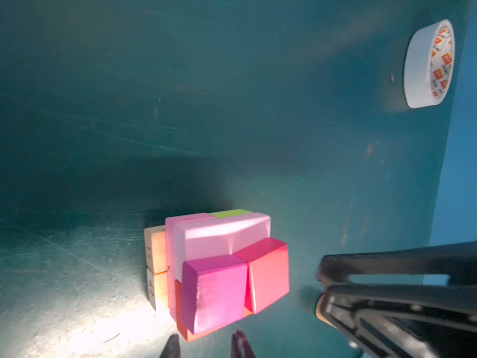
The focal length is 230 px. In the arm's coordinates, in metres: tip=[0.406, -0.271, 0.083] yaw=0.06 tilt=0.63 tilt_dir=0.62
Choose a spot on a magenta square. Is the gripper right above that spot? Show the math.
Magenta square: at (213, 292)
Where the gripper would land: (183, 317)
Gap right in the image: about 0.014 m
Gap up in the image: about 0.010 m
Image right, in the arm's axes = (cos(yaw), sin(yaw)) = (cos(0.06), sin(0.06)) = (0.998, 0.060)
Image up, in the arm's axes = (-sin(yaw), cos(yaw)) = (-0.060, 0.998)
Move = gap right * image right + gap up * image up = 0.014 * (0.998, 0.060) + 0.010 * (-0.060, 0.998) = (0.013, 0.011) m
Goal = tip + move = (0.406, -0.271) + (0.013, 0.011) = (0.419, -0.260) m
Distance to move = sqrt(0.013^2 + 0.011^2) = 0.017 m
Lined up (within 0.02 m)? 0.017 < 0.02, so yes
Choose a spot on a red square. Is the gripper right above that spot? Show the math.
Red square: at (268, 273)
Where the gripper would land: (183, 317)
Gap right in the image: about 0.049 m
Gap up in the image: about 0.012 m
Image right, in the arm's axes = (cos(yaw), sin(yaw)) = (cos(0.06), sin(0.06)) = (0.998, 0.060)
Image up, in the arm's axes = (-sin(yaw), cos(yaw)) = (-0.060, 0.998)
Move = gap right * image right + gap up * image up = 0.049 * (0.998, 0.060) + 0.012 * (-0.060, 0.998) = (0.048, 0.015) m
Goal = tip + move = (0.406, -0.271) + (0.048, 0.015) = (0.454, -0.256) m
Distance to move = sqrt(0.048^2 + 0.015^2) = 0.050 m
Lined up (within 0.02 m)? 0.050 >= 0.02, so no
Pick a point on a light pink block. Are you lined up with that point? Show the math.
Light pink block: at (223, 235)
Where the gripper would land: (183, 317)
Gap right in the image: about 0.028 m
Gap up in the image: about 0.032 m
Image right, in the arm's axes = (cos(yaw), sin(yaw)) = (cos(0.06), sin(0.06)) = (0.998, 0.060)
Image up, in the arm's axes = (-sin(yaw), cos(yaw)) = (-0.060, 0.998)
Move = gap right * image right + gap up * image up = 0.028 * (0.998, 0.060) + 0.032 * (-0.060, 0.998) = (0.026, 0.034) m
Goal = tip + move = (0.406, -0.271) + (0.026, 0.034) = (0.432, -0.237) m
Distance to move = sqrt(0.026^2 + 0.034^2) = 0.043 m
Lined up (within 0.02 m)? 0.043 >= 0.02, so no
